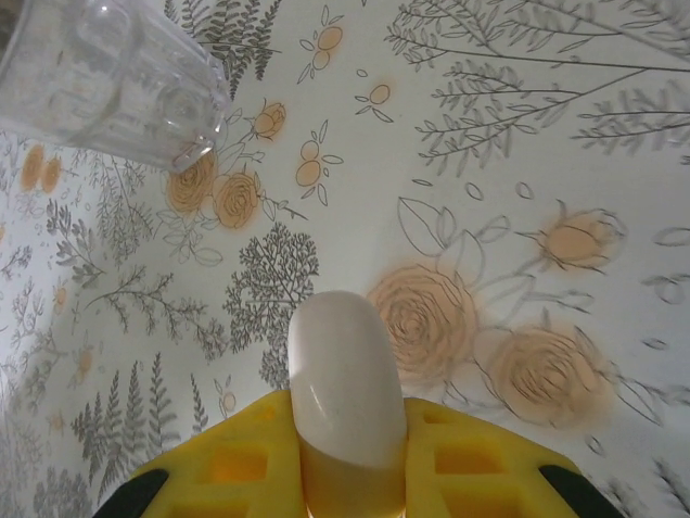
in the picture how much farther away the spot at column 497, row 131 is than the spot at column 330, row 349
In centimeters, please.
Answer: 5.9
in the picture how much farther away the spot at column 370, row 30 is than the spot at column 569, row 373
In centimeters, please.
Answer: 5.9
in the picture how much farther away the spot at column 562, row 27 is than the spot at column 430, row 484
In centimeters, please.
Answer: 6.8
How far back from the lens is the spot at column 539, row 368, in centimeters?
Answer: 11.8
